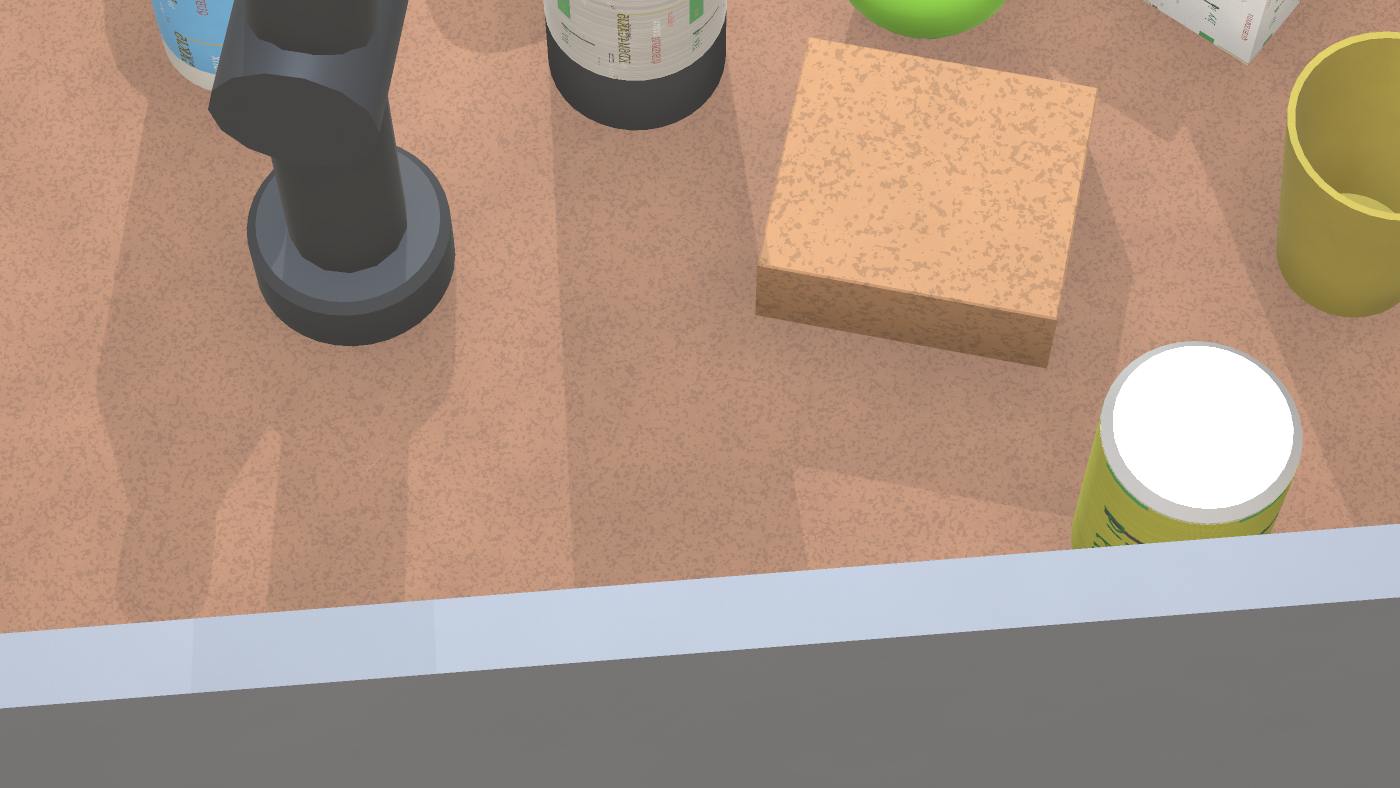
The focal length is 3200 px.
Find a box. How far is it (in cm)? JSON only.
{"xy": [926, 202], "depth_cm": 128.4}
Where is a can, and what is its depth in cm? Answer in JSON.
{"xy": [1188, 450], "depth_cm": 116.3}
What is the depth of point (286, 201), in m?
1.249
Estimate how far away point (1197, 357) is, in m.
1.180
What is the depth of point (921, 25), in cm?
133.0
